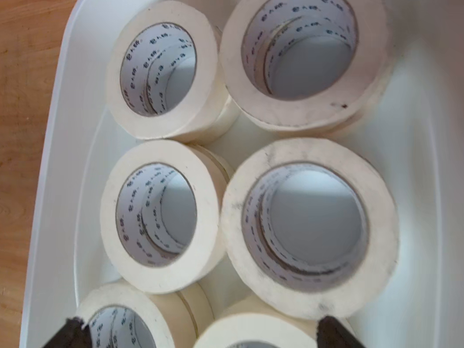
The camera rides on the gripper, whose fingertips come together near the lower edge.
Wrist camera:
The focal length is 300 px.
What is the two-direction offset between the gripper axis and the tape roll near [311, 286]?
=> 7.5cm right; 7.3cm down
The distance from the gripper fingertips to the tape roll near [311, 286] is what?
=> 13.5cm
